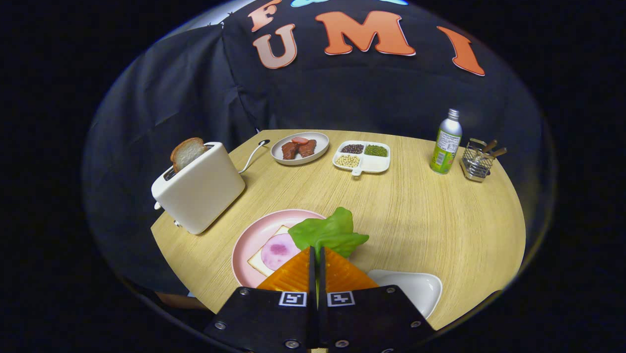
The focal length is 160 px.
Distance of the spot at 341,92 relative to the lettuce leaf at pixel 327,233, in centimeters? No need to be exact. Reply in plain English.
69 cm
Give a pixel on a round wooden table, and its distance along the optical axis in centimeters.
433,215, 25 cm
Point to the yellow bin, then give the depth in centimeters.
The camera can't see the yellow bin from here.
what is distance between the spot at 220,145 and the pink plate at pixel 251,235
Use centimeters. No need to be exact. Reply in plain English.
Just about 24 cm.
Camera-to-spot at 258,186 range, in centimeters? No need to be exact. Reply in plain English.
It's about 43 cm away.
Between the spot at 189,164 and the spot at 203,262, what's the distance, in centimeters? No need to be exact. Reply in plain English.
The distance is about 24 cm.
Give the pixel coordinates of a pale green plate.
I can't spot any pale green plate.
